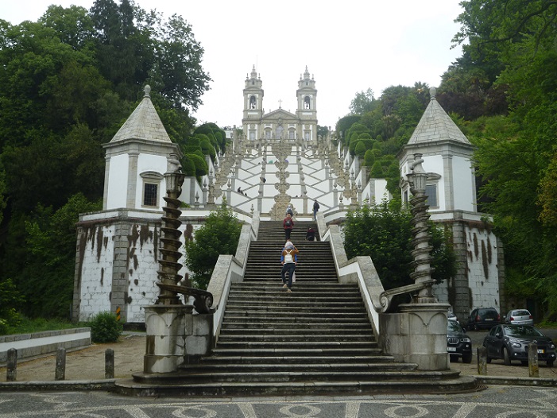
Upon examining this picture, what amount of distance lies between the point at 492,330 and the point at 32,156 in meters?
28.1

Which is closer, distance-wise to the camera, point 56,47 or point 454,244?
point 454,244

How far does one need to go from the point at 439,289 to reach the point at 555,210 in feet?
41.3

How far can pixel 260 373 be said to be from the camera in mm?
10851

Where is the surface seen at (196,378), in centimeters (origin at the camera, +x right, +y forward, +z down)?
(-153, 1075, 317)

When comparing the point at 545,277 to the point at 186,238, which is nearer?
the point at 545,277

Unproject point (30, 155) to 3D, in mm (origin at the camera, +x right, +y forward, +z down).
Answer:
(-14846, 34427, -3212)

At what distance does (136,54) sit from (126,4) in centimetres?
434

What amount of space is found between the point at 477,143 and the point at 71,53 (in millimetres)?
29557

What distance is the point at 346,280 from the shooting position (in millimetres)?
16408

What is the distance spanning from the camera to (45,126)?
1475 inches

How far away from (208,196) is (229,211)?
1616 centimetres

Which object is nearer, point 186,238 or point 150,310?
point 150,310

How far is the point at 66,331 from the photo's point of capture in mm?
18355

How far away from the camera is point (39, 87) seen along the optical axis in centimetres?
3761

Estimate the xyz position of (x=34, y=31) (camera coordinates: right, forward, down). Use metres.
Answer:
(-17.06, 40.21, -12.42)

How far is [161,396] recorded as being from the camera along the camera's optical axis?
10.1m

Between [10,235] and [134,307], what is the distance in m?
11.5

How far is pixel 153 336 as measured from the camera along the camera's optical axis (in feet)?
36.9

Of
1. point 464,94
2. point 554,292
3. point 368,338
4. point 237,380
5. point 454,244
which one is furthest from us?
point 464,94

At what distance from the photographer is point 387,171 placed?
43756 millimetres

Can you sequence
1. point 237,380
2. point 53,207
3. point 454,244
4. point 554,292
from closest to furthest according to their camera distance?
1. point 237,380
2. point 554,292
3. point 454,244
4. point 53,207

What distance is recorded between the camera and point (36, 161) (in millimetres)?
34271
